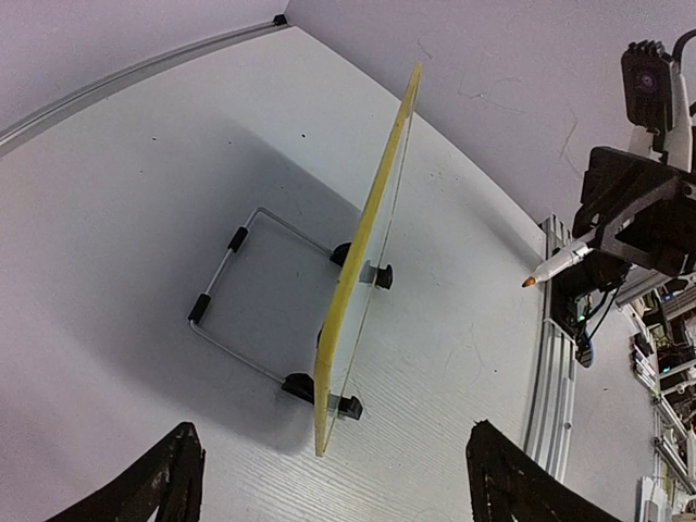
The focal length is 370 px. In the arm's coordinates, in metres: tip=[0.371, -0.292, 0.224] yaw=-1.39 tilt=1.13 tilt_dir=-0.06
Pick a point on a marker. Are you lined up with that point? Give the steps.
Marker: pixel (573, 252)
Going straight down, the gripper lands at: (216, 464)
Gap right in the picture ≈ 0.119 m
Gap up in the picture ≈ 0.083 m
Picture right, in the arm's axes = (cos(yaw), sin(yaw)) = (cos(-1.39), sin(-1.39)) = (0.180, -0.984)
Picture up, in the arm's axes = (-sin(yaw), cos(yaw)) = (0.984, 0.180)
Move = gap right · picture right + gap up · picture up = 0.119 · (0.180, -0.984) + 0.083 · (0.984, 0.180) = (0.103, -0.102) m
New position = tip + move = (0.371, -0.292) + (0.103, -0.102) = (0.474, -0.394) m
Length of the move = √(0.103² + (-0.102)²) = 0.145 m
Lined up (within 0.02 m)? 0.145 ≥ 0.02, so no
